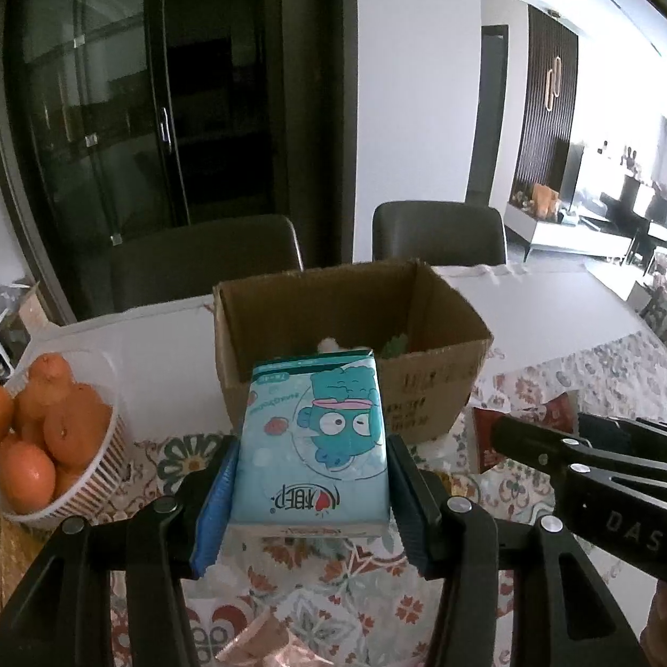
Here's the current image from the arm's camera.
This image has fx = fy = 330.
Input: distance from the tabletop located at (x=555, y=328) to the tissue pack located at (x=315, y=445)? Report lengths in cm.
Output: 63.2
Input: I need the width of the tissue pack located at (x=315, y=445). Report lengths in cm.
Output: 5.0
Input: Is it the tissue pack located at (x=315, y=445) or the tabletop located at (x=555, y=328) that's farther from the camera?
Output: tabletop
